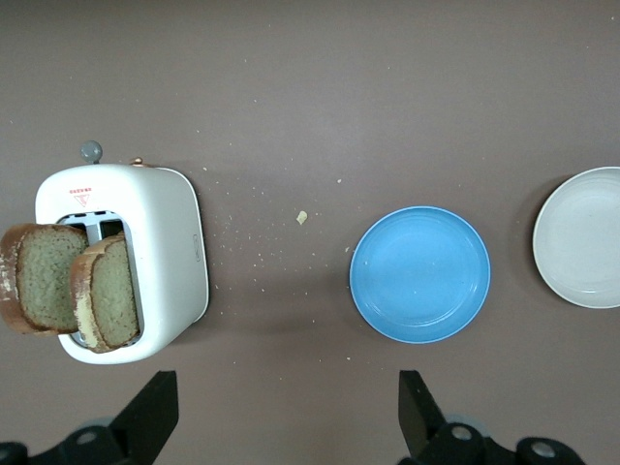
Operator: Quick one: the blue plate or the toaster, which is farther out from the camera?
Robot: blue plate
Operator: The blue plate — how wide is it in reality? Use cm. Number only.
Robot: 19.8
Operator: what's the real distance the toaster near (142, 201) to the bread near (37, 252)
Use cm. Number only.
Robot: 10.6
